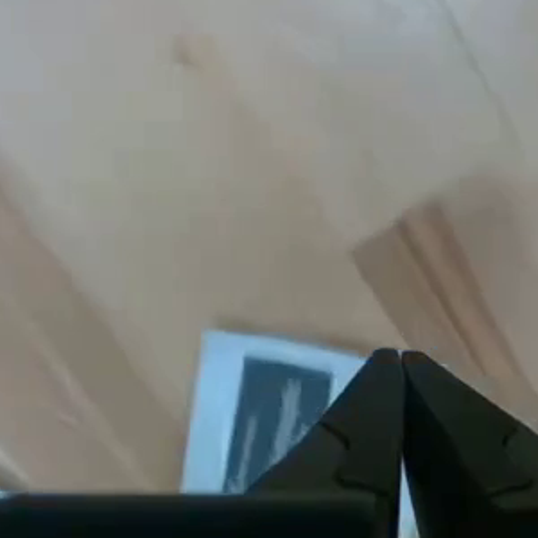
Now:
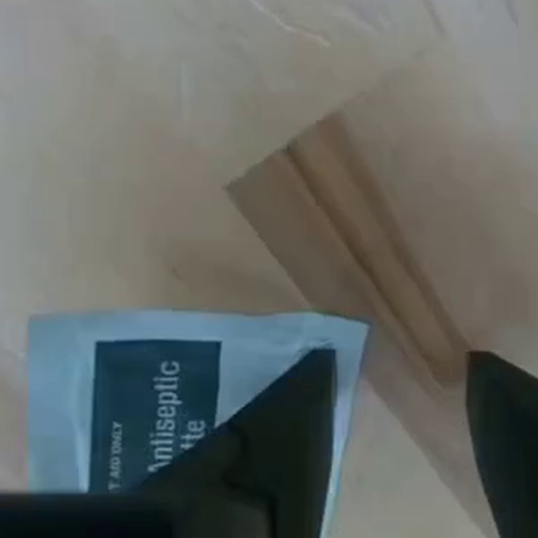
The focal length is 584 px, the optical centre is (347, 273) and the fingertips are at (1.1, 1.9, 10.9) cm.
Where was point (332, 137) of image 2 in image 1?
[433, 217]
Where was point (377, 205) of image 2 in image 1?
[462, 269]
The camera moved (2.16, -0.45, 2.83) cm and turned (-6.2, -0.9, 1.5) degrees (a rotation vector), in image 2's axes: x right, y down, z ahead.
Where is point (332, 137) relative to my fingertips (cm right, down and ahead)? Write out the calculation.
Same point in image 1: (433, 217)
Lens distortion: small
Without the rotation = (433, 217) rotated by (6.2, 0.9, -1.5) degrees = (442, 150)
Parallax in x = 442 - 332 = 110 px
Pixels from centre = 442 - 347 = 95 px
Depth = (focal length * move right - pixels from centre * move ahead) / parallax = (584 * 2.16 - 95 * 2.83) / 110 = (1261.44 - 268.85) / 110 = 992.59 / 110 = 9.0 cm
Right of the camera = (x - centre x) * depth / focal length = (332 - 347) * 9.0 / 584 = -0.2 cm
Down from the camera = (y - centre y) * depth / focal length = (137 - 273) * 9.0 / 584 = -2.1 cm
From the fingertips = (right, down, depth) - fingertips = (-0.2, -2.1, 9.0) - (1.1, 1.9, 10.9) = (-1.3, -4.0, -1.9) cm
Is that point where the fingertips would close? no
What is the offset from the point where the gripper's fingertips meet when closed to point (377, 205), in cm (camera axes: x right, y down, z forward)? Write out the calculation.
Same point in image 1: (462, 269)
Lens distortion: small
Without the rotation = (462, 269) rotated by (6.2, 0.9, -1.5) degrees = (471, 202)
Parallax in x = 471 - 377 = 94 px
Pixels from centre = 471 - 347 = 124 px
Depth = (focal length * move right - pixels from centre * move ahead) / parallax = (584 * 2.16 - 124 * 2.83) / 94 = (1261.44 - 350.92) / 94 = 910.52 / 94 = 9.7 cm
Right of the camera = (x - centre x) * depth / focal length = (377 - 347) * 9.7 / 584 = 0.5 cm
Down from the camera = (y - centre y) * depth / focal length = (205 - 273) * 9.7 / 584 = -1.1 cm
From the fingertips = (right, down, depth) - fingertips = (0.5, -1.1, 9.7) - (1.1, 1.9, 10.9) = (-0.6, -3.0, -1.2) cm
Is that point where the fingertips would close? no
